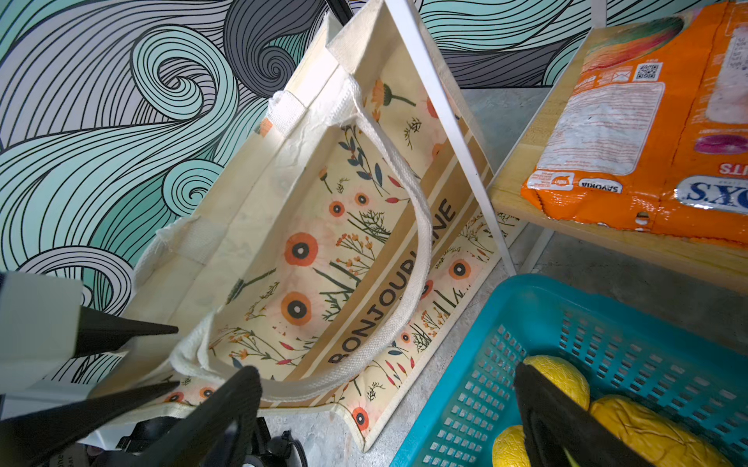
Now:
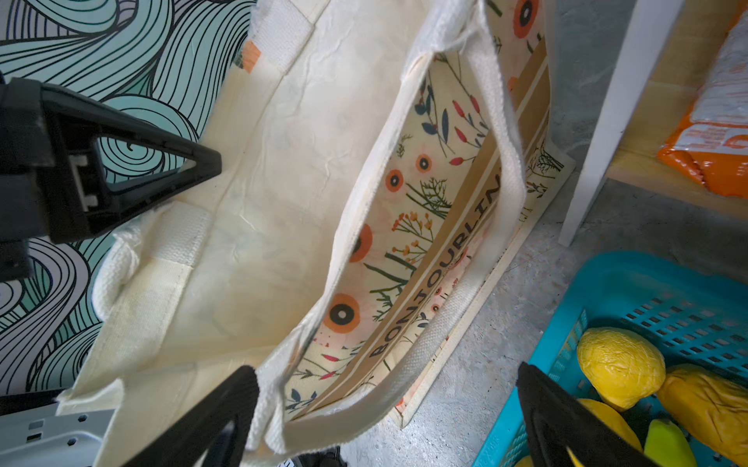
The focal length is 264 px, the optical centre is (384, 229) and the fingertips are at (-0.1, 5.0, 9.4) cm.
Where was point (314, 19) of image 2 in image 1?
[308, 104]
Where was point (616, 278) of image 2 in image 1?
[527, 299]
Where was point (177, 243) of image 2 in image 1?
[197, 245]
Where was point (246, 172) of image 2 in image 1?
[253, 202]
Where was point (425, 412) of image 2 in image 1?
[386, 440]
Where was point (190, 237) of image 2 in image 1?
[206, 242]
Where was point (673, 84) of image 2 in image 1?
[538, 146]
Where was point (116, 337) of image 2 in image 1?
[140, 306]
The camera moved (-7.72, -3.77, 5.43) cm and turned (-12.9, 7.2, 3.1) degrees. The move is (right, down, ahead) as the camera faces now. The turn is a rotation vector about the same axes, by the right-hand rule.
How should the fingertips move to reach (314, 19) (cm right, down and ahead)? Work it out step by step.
In image 1: (308, 104)
Lens distortion: small
With the camera's turn undone = (308, 104) rotated by (12.9, -7.2, -3.1) degrees = (245, 18)
Parallax in x = 245 - 314 = -69 px
Pixels from centre = 245 - 384 = -139 px
Depth = (focal length * move right - pixels from centre * move ahead) / parallax = (264 * (-7.72) - (-139) * 5.43) / (-69) = (-2038.08 - (-754.77)) / (-69) = -1283.31 / (-69) = 18.6 cm
Right of the camera ≈ -5.0 cm
Down from the camera ≈ -14.0 cm
Offset = (right, down, depth) - fingertips = (-5.0, -14.0, 18.6) - (-0.1, 5.0, 9.4) = (-4.9, -19.0, 9.2) cm
Between the fingers? no
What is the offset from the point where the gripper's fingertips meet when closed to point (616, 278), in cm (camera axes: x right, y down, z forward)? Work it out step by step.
In image 1: (527, 299)
Lens distortion: small
With the camera's turn undone = (527, 299) rotated by (12.9, -7.2, -3.1) degrees = (485, 230)
Parallax in x = 485 - 616 = -131 px
Pixels from centre = 485 - 384 = 101 px
Depth = (focal length * move right - pixels from centre * move ahead) / parallax = (264 * (-7.72) - 101 * 5.43) / (-131) = (-2038.08 - 548.43) / (-131) = -2586.51 / (-131) = 19.7 cm
Right of the camera ≈ 17.4 cm
Down from the camera ≈ 3.4 cm
Offset = (right, down, depth) - fingertips = (17.4, 3.4, 19.7) - (-0.1, 5.0, 9.4) = (17.5, -1.6, 10.3) cm
Between the fingers? no
